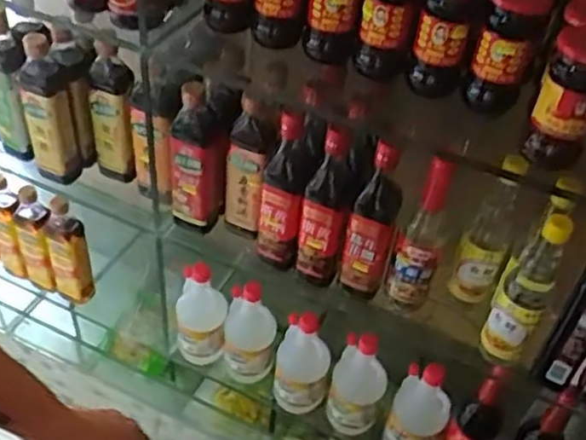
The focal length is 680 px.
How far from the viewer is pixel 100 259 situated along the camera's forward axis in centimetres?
175.1

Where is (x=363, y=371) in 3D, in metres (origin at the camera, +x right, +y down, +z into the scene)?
(0.113, 0.243, 1.093)

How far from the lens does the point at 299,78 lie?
2.968 feet

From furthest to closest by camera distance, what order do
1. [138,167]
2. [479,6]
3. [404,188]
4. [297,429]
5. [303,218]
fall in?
[297,429] > [138,167] > [303,218] > [404,188] > [479,6]

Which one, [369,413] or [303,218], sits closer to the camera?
[303,218]

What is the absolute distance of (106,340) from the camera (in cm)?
148.8

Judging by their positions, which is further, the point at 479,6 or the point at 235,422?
the point at 235,422

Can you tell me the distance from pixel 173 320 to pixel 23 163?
383mm

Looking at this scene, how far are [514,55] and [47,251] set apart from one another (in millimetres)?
923

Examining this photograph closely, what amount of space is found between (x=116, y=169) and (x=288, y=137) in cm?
37.2

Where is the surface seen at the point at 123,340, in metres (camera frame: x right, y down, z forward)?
(-0.377, 0.267, 1.509)

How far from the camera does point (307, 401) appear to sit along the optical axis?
1186 millimetres

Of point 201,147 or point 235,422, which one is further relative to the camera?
point 235,422

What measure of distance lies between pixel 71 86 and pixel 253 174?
1.090ft

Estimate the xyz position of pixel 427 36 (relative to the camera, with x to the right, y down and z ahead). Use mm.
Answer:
(151, -206, 763)

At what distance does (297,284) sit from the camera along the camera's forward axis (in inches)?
42.83

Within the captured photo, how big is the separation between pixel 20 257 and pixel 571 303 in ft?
3.331

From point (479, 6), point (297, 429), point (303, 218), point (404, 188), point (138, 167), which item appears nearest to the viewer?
point (479, 6)

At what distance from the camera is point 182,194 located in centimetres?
102.5

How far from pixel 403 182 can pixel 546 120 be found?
19.9cm

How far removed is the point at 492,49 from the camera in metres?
0.744

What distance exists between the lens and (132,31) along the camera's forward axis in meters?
0.849

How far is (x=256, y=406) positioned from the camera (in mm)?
1453
